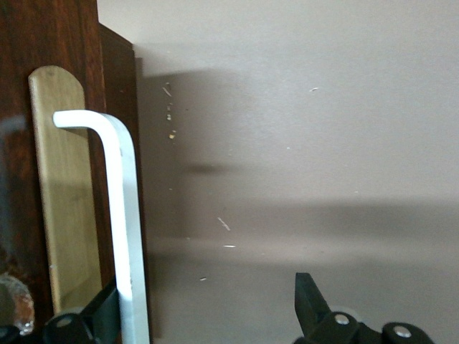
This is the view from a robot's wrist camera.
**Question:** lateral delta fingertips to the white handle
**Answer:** left by 3.9 cm

